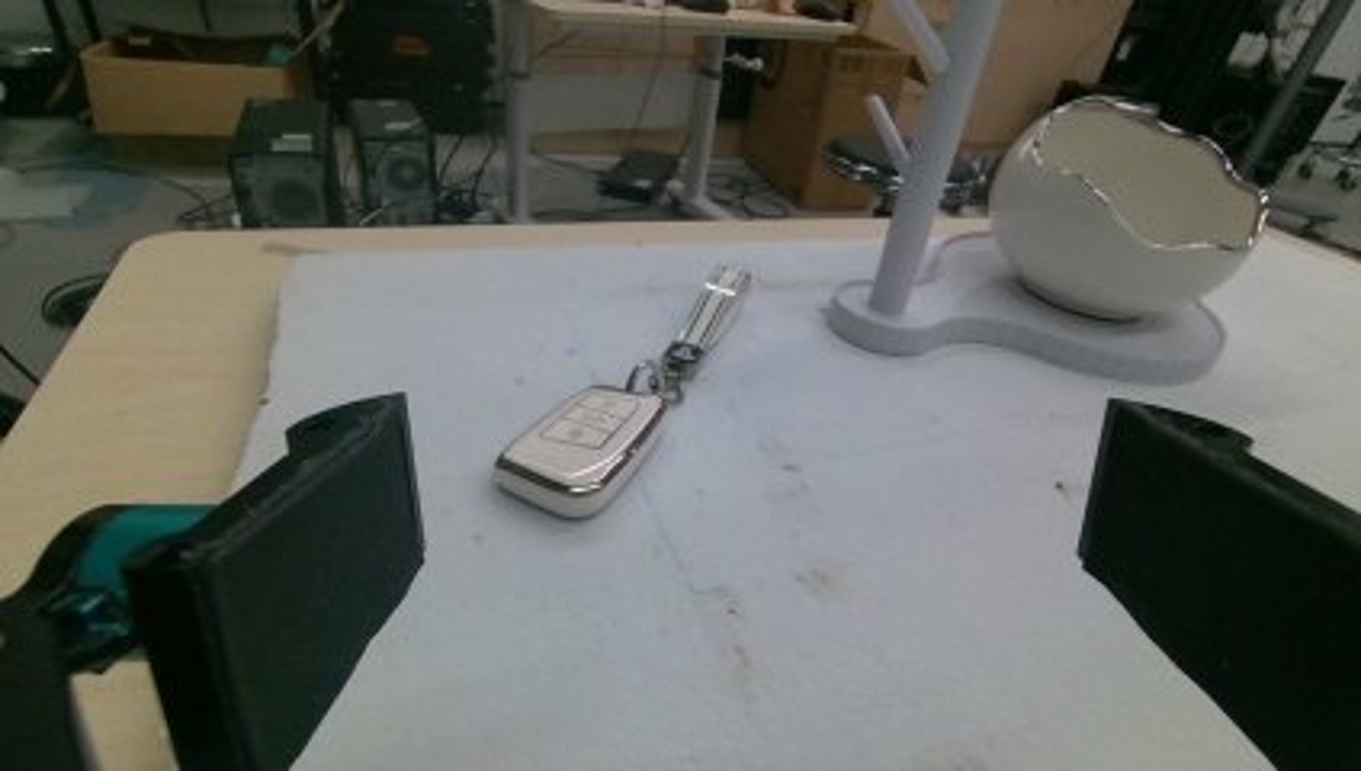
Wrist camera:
width (the egg-shaped white bowl) (inches) = 5.1
distant one of the egg-shaped white bowl, the silver car key fob at x=569, y=464 = egg-shaped white bowl
